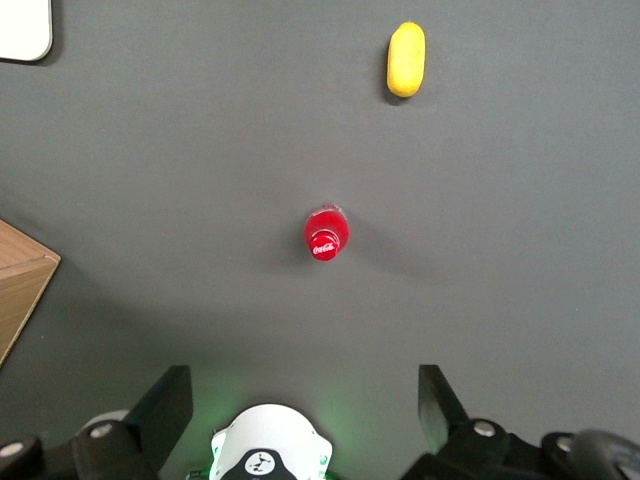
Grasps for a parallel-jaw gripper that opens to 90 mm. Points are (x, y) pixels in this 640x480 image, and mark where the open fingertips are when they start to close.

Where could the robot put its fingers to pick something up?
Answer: [[304, 210], [347, 268]]

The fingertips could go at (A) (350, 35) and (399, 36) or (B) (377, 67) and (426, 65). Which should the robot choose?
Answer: B

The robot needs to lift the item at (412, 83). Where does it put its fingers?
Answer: [[378, 62], [426, 61]]

